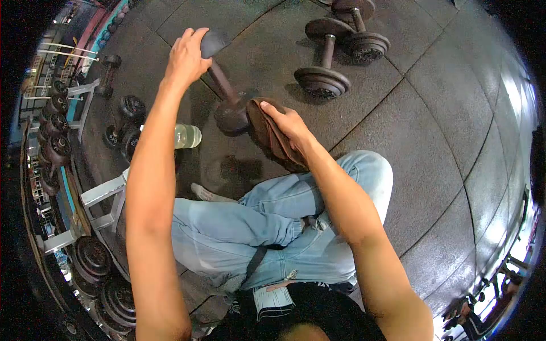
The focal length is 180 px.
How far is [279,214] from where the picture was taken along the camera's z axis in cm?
46.1

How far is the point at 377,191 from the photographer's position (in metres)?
0.332

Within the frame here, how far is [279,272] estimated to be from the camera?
1.265ft

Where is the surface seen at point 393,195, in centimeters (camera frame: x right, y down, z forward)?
(37.4, 8.2, 46.4)

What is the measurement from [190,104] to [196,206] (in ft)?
1.097

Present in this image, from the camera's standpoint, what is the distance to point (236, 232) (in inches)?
16.42

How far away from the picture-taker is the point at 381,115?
1.417 feet

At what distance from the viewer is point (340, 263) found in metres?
0.371

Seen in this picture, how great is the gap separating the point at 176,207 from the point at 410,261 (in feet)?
2.795

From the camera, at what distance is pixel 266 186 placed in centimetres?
48.8

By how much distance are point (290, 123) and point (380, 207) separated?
0.273m

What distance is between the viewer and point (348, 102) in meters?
0.443

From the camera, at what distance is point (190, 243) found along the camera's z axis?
1.184ft

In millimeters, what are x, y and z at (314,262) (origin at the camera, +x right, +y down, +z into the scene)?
(94, 226, 380)

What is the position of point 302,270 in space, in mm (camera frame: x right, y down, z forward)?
(65, 245, 375)
